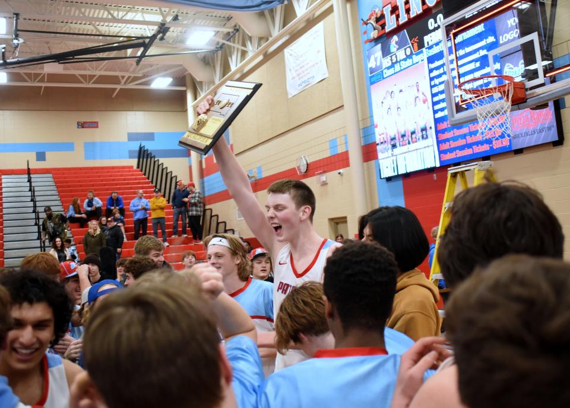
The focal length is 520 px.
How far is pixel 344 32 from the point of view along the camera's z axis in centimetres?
1106

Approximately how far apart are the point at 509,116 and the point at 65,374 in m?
7.26

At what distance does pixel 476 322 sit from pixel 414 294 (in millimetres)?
1551

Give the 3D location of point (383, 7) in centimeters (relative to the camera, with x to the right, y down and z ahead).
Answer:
(195, -387, 1018)

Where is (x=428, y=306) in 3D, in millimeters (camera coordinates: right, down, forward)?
(616, 440, 2211)

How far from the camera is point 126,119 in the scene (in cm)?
2209

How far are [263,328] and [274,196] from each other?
954 millimetres

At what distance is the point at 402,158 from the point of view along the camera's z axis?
388 inches

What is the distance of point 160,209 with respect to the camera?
15.0 m

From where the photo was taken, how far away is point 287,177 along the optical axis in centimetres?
1391

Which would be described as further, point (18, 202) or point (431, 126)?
point (18, 202)

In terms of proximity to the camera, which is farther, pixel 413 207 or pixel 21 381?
pixel 413 207

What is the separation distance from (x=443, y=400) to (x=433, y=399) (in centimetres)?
3

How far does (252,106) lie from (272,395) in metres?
14.4

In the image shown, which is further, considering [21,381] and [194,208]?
[194,208]

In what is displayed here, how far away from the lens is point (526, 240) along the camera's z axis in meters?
1.22

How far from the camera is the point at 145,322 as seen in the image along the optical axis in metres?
1.01

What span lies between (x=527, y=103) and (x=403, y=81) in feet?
12.6

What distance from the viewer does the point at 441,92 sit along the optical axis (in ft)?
29.0

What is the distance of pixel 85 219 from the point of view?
49.9 feet

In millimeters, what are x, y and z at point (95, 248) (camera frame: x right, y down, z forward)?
(-4385, 1029, 11938)

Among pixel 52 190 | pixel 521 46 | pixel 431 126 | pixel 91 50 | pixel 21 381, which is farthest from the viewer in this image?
pixel 52 190

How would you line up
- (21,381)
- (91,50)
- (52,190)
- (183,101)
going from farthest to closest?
(183,101), (52,190), (91,50), (21,381)
